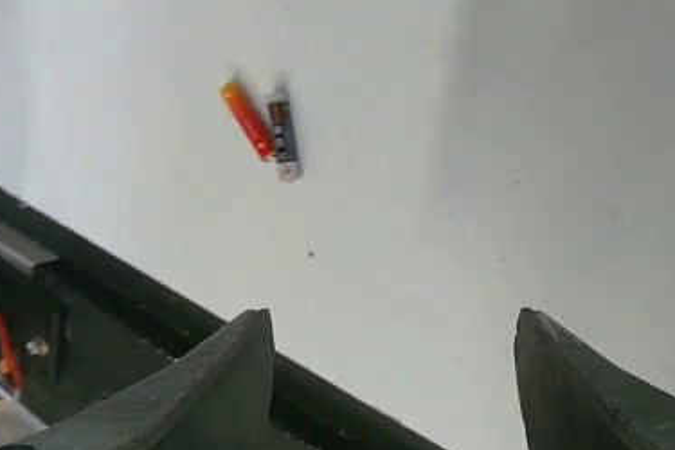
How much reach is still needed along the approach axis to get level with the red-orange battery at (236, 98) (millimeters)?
193
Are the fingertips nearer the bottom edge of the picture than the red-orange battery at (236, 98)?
yes
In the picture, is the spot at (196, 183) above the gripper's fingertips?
yes
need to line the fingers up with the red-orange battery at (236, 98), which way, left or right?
left
